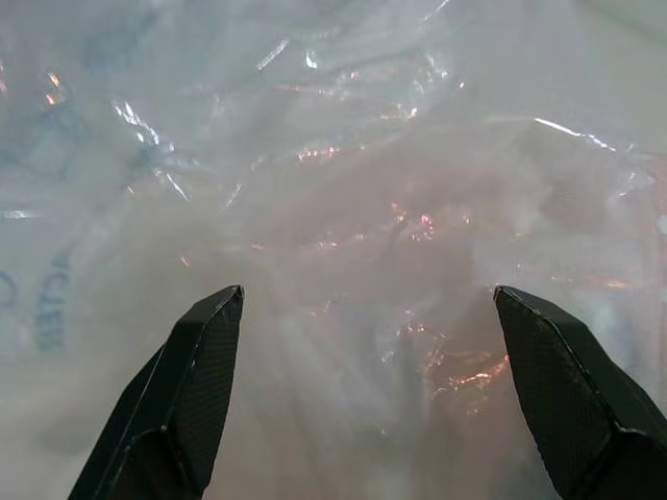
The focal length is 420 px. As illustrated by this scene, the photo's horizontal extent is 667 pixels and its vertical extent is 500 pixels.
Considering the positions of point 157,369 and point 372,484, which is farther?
point 372,484

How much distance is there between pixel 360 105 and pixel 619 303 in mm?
91

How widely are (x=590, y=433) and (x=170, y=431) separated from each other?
0.224 feet

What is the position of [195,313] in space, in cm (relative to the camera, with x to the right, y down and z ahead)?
(-3.0, 1.5, 9.1)

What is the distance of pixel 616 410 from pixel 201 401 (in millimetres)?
70

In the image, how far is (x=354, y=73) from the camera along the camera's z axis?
0.447ft

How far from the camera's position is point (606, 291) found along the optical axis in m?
0.107

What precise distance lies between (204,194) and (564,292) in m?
0.108

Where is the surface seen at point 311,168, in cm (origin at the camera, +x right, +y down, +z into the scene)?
(-0.7, -2.3, 12.9)

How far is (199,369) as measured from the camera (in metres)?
0.078

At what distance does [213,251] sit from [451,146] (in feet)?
0.258

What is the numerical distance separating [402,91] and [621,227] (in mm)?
74

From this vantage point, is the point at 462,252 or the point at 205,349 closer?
the point at 205,349

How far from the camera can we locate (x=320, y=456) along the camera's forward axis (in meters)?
0.107

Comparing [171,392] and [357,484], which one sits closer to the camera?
[171,392]

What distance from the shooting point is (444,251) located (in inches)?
4.73

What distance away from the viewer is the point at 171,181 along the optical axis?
0.447 ft

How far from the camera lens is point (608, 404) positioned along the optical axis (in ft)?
0.219

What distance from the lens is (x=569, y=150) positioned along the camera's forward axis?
0.121m

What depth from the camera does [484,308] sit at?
113mm

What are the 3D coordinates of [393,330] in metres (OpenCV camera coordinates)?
(0.016, 0.023, 0.115)
